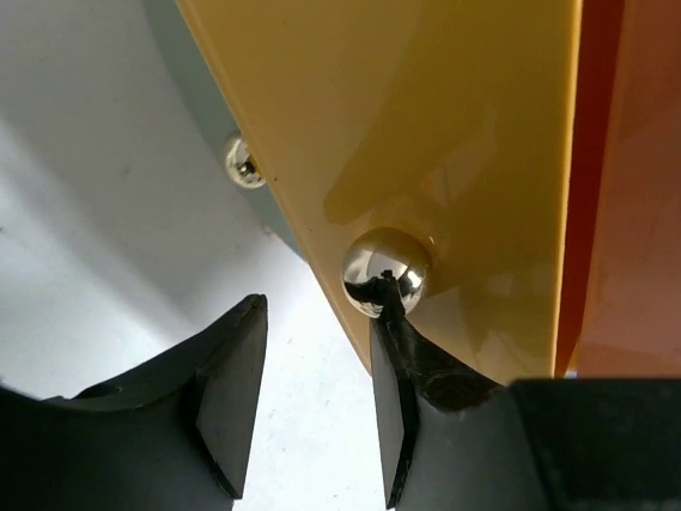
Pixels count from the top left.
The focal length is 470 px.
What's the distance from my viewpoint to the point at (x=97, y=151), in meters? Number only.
0.190

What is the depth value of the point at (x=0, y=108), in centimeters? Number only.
16.0

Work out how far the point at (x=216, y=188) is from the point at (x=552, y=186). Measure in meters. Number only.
0.183

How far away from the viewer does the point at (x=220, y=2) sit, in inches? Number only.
3.9

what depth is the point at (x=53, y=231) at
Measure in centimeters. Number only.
18.3

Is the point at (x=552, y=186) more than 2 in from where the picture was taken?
yes

